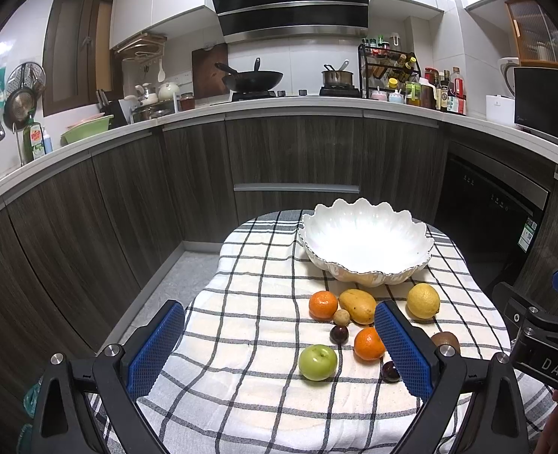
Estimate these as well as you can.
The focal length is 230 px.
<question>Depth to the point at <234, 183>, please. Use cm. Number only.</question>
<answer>107.0</answer>
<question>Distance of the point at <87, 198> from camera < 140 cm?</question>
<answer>Yep.</answer>
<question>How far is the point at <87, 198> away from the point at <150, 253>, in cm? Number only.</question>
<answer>46.2</answer>
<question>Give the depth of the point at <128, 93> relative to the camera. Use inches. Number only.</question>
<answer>49.6</answer>
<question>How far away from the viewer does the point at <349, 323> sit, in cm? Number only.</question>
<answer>32.3</answer>
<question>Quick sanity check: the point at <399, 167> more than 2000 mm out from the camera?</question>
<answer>Nope.</answer>
